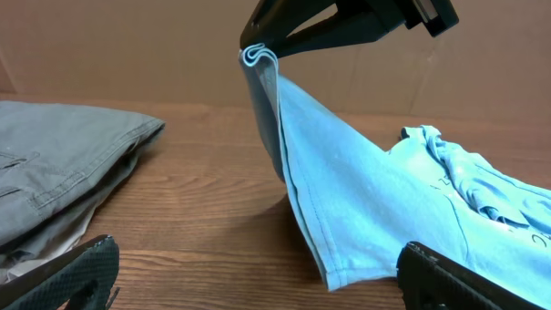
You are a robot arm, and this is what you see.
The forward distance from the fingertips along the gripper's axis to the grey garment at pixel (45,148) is 204 millimetres.
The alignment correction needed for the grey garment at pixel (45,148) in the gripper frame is 226 millimetres left and 63 millimetres down.
